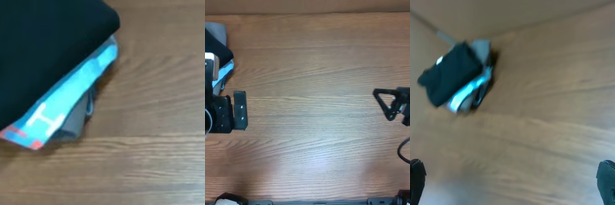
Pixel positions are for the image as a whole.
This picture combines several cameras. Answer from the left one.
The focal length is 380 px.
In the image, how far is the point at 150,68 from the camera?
57.2 centimetres

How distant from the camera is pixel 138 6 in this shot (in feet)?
2.02

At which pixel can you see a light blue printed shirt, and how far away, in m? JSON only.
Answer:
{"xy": [61, 102], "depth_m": 0.485}

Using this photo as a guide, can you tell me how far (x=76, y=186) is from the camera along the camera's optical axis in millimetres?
531

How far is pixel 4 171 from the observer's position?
56.3 centimetres

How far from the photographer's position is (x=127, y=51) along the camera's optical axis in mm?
591

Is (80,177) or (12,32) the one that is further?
(80,177)

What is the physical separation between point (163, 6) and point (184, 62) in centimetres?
10.3

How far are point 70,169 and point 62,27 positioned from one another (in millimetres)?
191

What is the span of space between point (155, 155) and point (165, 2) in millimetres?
246

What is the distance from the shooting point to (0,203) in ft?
1.79

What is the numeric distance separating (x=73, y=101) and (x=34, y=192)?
0.14m

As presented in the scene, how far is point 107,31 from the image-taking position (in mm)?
485

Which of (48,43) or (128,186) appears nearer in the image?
(48,43)

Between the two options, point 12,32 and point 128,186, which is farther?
point 128,186

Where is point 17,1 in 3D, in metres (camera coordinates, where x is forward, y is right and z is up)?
(0.481, -0.092, 0.113)

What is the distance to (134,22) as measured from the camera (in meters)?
0.61

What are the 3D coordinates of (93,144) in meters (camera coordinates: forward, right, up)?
(0.548, -0.011, -0.059)
